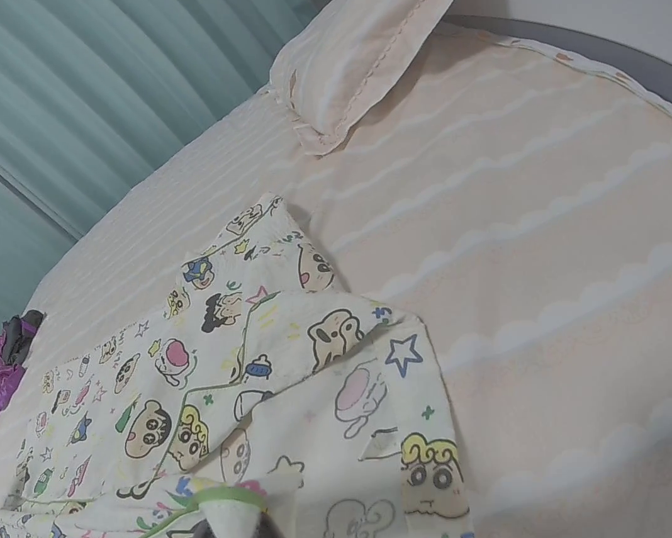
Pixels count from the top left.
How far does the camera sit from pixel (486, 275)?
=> About 22.1 cm
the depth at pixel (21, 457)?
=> About 29.1 cm
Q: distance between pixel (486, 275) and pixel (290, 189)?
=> About 27.5 cm
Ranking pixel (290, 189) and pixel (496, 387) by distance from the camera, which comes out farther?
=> Pixel (290, 189)
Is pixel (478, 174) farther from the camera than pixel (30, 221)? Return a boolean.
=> False
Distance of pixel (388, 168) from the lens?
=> About 36.3 cm
